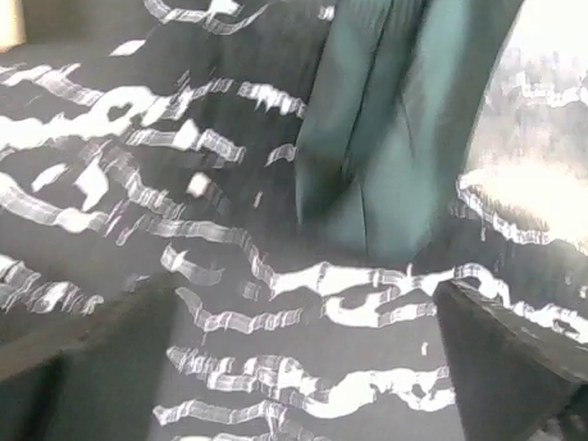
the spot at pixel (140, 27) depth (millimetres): 196
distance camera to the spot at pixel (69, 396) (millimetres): 85
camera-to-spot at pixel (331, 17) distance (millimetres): 183
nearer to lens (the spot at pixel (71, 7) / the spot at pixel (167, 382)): spot at pixel (71, 7)
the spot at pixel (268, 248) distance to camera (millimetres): 220
